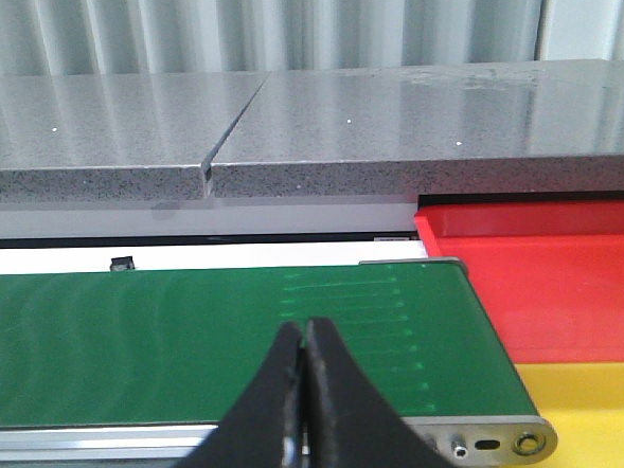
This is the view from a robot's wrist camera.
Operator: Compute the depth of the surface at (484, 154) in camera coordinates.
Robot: Judging by eye, the surface at (484, 154) is 53.0 cm from the camera.
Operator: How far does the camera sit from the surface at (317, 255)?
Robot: From the viewpoint of this photo, the surface at (317, 255) is 54.7 cm away.
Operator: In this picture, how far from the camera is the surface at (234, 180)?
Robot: Relative to the camera, the surface at (234, 180) sits at a depth of 53.4 cm.
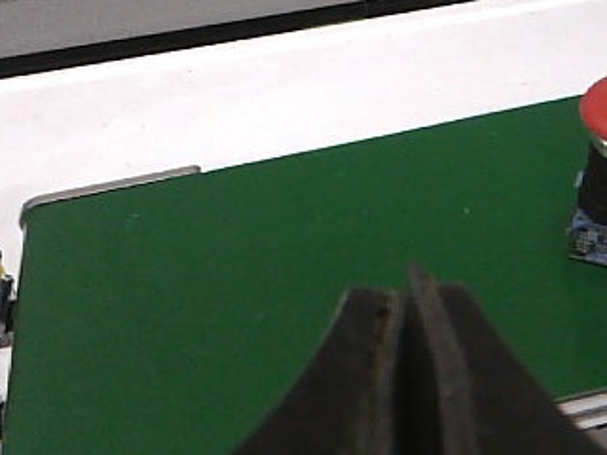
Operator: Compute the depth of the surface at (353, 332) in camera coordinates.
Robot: Judging by eye, the surface at (353, 332) is 10.4 cm from the camera.
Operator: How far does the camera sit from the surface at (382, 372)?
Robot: From the viewpoint of this photo, the surface at (382, 372) is 9.5 cm away.
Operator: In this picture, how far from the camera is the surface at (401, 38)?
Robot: Relative to the camera, the surface at (401, 38) sits at a depth of 57.6 cm.
